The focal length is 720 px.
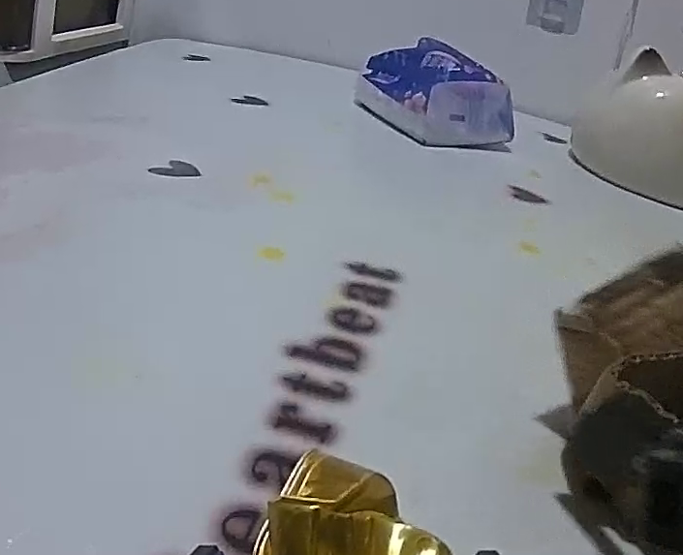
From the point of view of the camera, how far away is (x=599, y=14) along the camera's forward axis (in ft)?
2.332

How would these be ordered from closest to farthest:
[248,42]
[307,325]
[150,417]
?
[150,417] < [307,325] < [248,42]

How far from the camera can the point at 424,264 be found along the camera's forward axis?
0.357m

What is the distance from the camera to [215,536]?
178 mm

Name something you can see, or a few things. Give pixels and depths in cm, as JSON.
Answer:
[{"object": "crumpled gold wrapper", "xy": [355, 553], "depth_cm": 14.9}]

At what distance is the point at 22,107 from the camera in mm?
500

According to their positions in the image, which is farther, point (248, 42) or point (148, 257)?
point (248, 42)

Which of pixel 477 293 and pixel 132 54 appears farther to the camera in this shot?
pixel 132 54

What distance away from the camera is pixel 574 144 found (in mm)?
617

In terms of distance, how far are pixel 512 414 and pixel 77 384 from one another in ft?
0.499

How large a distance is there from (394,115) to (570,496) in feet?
1.367

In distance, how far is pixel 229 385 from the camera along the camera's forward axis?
0.784 feet

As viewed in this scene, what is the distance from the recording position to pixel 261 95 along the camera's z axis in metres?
0.618

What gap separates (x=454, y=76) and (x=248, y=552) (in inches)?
17.78

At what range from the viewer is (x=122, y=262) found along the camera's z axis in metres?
0.305

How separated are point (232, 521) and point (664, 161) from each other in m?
0.496

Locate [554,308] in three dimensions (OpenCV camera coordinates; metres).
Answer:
(0.103, 0.013, 0.341)

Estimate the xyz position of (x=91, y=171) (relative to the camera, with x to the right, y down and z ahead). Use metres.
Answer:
(-0.142, -0.064, 0.395)
